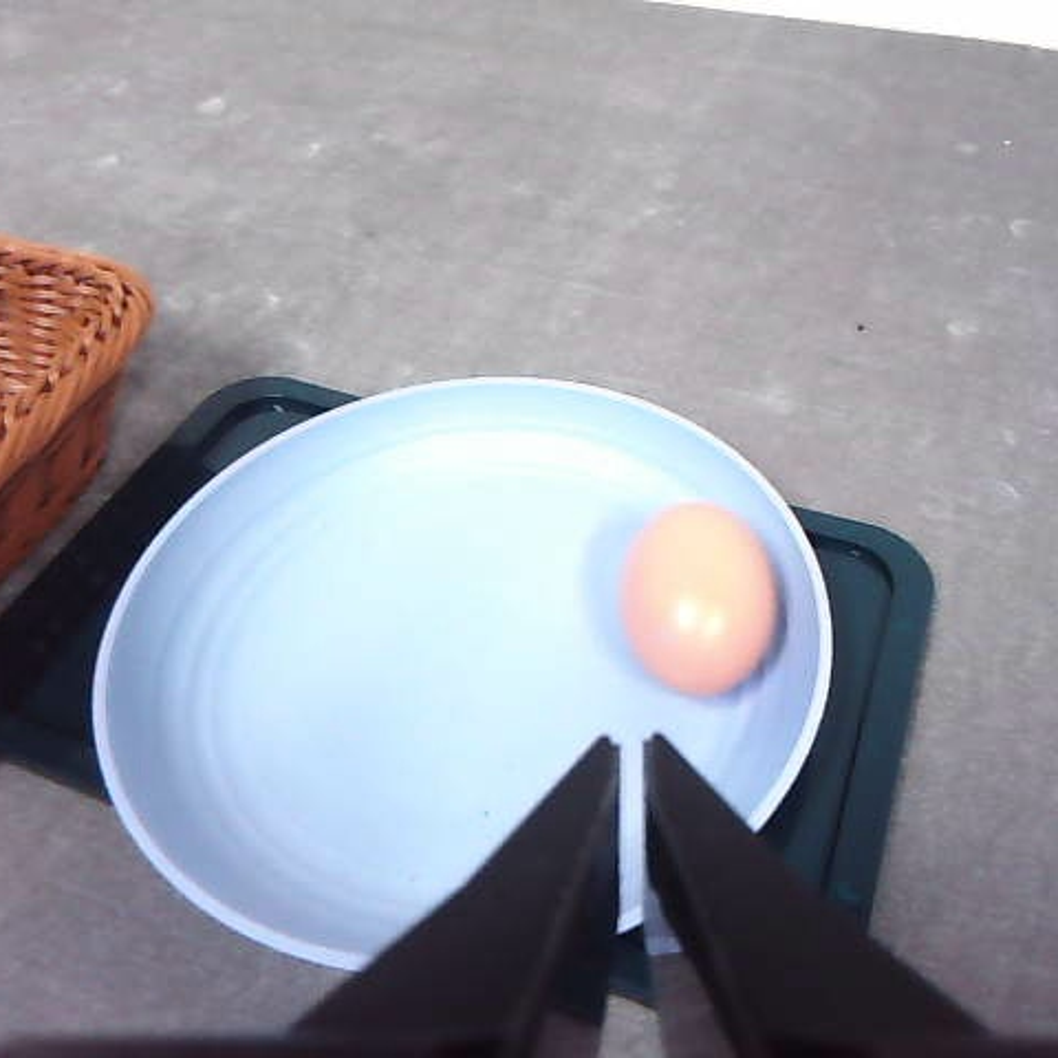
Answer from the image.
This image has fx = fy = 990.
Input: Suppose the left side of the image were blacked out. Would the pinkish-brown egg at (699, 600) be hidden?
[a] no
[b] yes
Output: [a] no
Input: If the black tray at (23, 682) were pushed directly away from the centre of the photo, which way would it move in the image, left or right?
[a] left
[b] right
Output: [a] left
